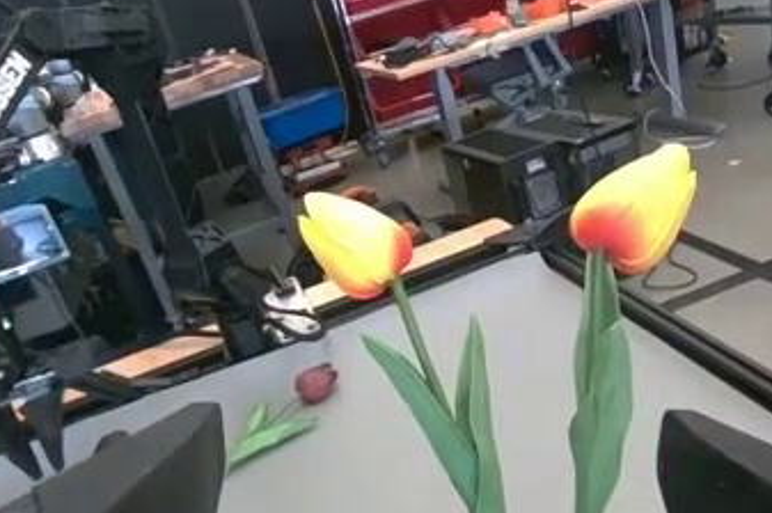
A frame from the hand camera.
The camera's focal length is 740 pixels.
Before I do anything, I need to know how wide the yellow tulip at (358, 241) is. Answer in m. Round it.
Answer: I'd put it at 0.03 m.
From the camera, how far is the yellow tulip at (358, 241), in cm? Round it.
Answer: About 28 cm.
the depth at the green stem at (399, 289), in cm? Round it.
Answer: Roughly 29 cm.
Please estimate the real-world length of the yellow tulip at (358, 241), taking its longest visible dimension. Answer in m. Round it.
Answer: Roughly 0.05 m at its longest.
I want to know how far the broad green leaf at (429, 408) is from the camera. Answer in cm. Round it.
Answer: Approximately 29 cm.
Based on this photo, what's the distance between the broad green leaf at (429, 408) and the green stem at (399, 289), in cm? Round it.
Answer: Just about 5 cm.
